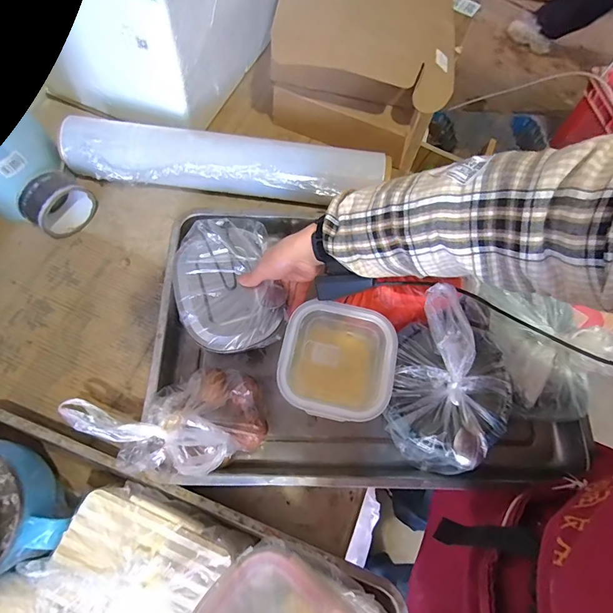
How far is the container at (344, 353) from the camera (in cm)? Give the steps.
Edges: (337, 302), (337, 421)
Physical span ~ 14.5 cm
Apparent span = 421 - 302 = 119 px
Focal length ~ 370 px
Depth = focal length * physical span / apparent span = 370 * 14.5 / 119 = 45.1 cm
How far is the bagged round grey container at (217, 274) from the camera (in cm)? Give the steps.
Edges: (229, 218), (229, 353)
Physical span ~ 19.0 cm
Apparent span = 353 - 218 = 135 px
Depth = focal length * physical span / apparent span = 370 * 19.0 / 135 = 52.1 cm
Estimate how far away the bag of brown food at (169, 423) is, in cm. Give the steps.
Edges: (70, 426), (256, 384)
Physical span ~ 22.2 cm
Apparent span = sqrt((256 - 70)**2 + (426 - 384)**2) = 191 px
Depth = focal length * physical span / apparent span = 370 * 22.2 / 191 = 43.0 cm
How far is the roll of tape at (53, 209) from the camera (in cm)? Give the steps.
Edges: (29, 182), (85, 226)
Physical span ~ 11.2 cm
Apparent span = sqrt((85 - 29)**2 + (226 - 182)**2) = 71 px
Depth = focal length * physical span / apparent span = 370 * 11.2 / 71 = 58.4 cm
